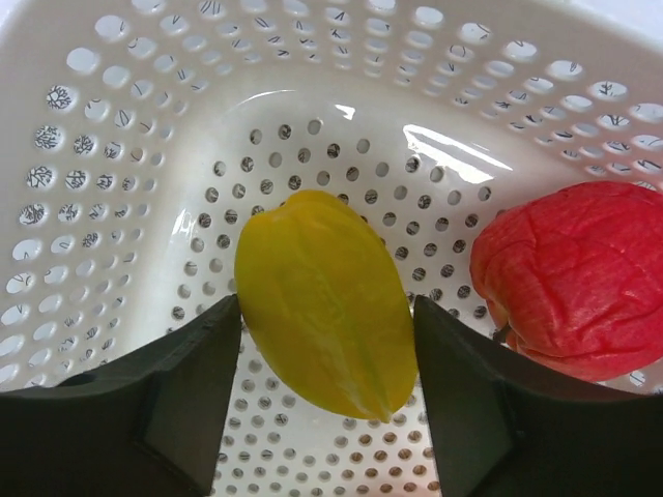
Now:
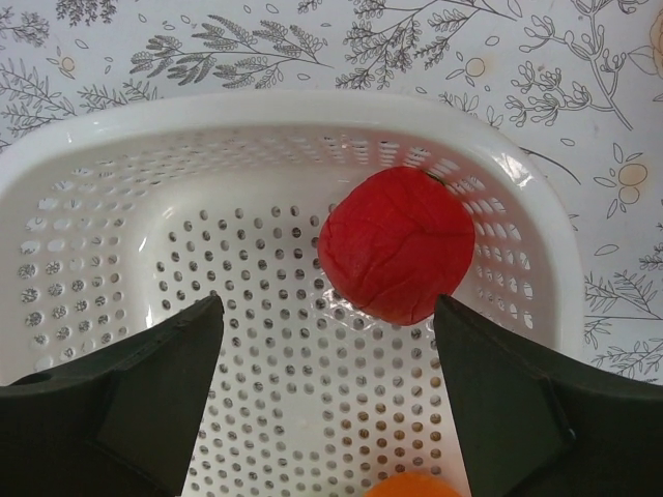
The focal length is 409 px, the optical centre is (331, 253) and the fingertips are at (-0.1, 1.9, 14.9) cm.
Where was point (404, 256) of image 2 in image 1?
[654, 322]
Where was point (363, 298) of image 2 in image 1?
[568, 351]
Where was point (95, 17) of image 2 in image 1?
out of view
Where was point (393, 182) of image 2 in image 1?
[658, 212]
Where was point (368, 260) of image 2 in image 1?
[608, 308]
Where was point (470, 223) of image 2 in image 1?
out of view
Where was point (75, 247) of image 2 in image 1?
[117, 124]
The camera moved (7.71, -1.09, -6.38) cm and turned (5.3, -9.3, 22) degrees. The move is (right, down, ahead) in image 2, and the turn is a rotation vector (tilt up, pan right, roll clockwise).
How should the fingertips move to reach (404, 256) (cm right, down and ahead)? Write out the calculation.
In image 1: (654, 322)
Lens distortion: small
Corrected for the turn = (654, 322) rotated by (-5.3, 9.3, -22) degrees = (791, 212)
Parallax in x = 791 - 404 = 387 px
Pixels from centre = 791 - 331 = 460 px
Depth = (focal length · move right - pixels from centre · move ahead) / parallax = (409 · 7.71 - 460 · (-6.38)) / 387 = (3153.39 - (-2934.8)) / 387 = 6088.19 / 387 = 15.7 cm
Right of the camera = (x - centre x) · depth / focal length = (404 - 331) · 15.7 / 409 = 2.8 cm
Down from the camera = (y - centre y) · depth / focal length = (256 - 253) · 15.7 / 409 = 0.1 cm
From the fingertips = (right, down, depth) - fingertips = (2.8, 0.1, 15.7) - (-0.1, 1.9, 14.9) = (2.9, -1.8, 0.8) cm
Is that point where the fingertips would close? no
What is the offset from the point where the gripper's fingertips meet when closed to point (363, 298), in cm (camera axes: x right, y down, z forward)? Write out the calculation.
In image 1: (568, 351)
Lens distortion: small
Corrected for the turn = (568, 351) rotated by (-5.3, 9.3, -22) degrees = (702, 281)
Parallax in x = 702 - 363 = 339 px
Pixels from centre = 702 - 331 = 371 px
Depth = (focal length · move right - pixels from centre · move ahead) / parallax = (409 · 7.71 - 371 · (-6.38)) / 339 = (3153.39 - (-2366.98)) / 339 = 5520.37 / 339 = 16.3 cm
Right of the camera = (x - centre x) · depth / focal length = (363 - 331) · 16.3 / 409 = 1.3 cm
Down from the camera = (y - centre y) · depth / focal length = (298 - 253) · 16.3 / 409 = 1.8 cm
From the fingertips = (right, down, depth) - fingertips = (1.3, 1.8, 16.3) - (-0.1, 1.9, 14.9) = (1.4, -0.1, 1.4) cm
Is that point where the fingertips would close? maybe
